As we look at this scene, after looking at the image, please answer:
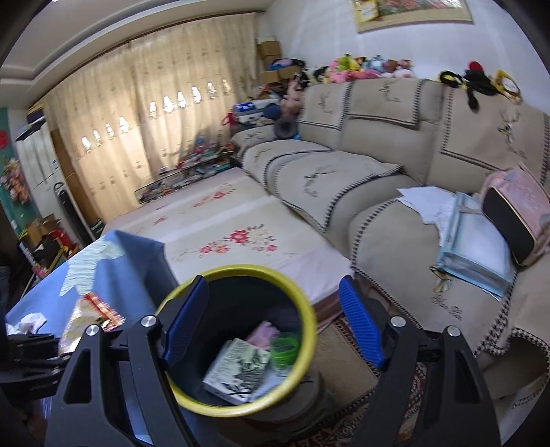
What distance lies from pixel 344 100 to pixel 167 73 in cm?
210.4

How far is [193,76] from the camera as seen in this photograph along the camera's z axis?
78.70 inches

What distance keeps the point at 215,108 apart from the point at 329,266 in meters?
2.41

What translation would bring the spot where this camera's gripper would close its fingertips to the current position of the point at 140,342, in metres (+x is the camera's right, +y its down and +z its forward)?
(-0.045, 0.002, -0.078)

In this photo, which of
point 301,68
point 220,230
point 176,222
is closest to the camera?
point 220,230

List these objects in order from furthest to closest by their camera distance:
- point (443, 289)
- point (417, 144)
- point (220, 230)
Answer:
point (220, 230) → point (417, 144) → point (443, 289)

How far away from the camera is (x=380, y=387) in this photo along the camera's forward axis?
42mm

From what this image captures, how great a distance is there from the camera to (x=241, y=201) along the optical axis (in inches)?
62.81

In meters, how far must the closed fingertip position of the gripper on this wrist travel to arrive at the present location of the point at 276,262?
0.87

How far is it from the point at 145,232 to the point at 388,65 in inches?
88.24

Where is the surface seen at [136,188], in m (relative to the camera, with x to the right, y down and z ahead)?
(-1.792, -0.474, 2.321)

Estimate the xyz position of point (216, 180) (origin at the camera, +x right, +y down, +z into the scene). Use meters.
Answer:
(-0.593, -0.470, 2.130)

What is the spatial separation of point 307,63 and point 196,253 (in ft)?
7.06

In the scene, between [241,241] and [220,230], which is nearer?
[241,241]

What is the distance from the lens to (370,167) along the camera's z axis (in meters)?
0.96

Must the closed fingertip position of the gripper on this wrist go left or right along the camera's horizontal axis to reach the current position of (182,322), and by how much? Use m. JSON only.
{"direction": "left", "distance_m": 0.034}

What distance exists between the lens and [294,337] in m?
0.32

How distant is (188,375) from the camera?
252 mm

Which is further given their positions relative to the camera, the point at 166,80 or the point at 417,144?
the point at 166,80

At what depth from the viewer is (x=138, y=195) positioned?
7.367ft

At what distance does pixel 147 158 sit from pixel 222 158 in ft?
3.39

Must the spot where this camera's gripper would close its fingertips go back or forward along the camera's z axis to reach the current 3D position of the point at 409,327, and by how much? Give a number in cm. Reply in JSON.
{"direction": "back", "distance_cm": 6.6}

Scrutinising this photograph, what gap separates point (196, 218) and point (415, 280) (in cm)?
145.7

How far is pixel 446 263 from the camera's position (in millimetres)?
412

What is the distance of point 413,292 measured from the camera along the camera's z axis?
1.637 feet

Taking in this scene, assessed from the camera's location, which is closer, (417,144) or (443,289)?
(443,289)

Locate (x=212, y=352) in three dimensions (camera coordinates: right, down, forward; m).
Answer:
(-0.118, 0.247, 0.344)
